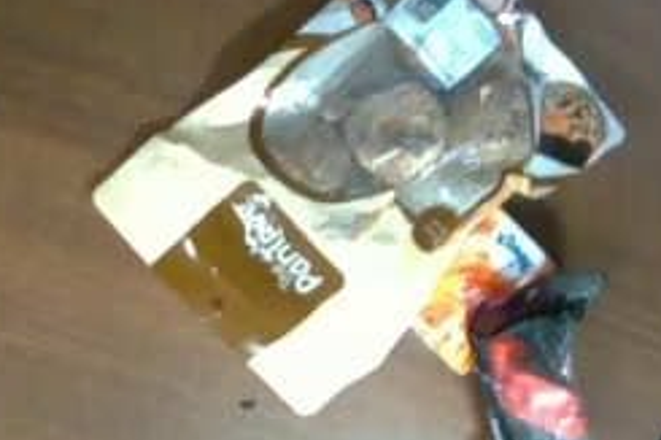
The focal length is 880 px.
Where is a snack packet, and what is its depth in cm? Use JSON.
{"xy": [295, 206], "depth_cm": 41.8}
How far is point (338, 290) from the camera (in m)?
0.424
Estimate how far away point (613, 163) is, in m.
0.485
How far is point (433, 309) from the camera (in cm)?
43.9
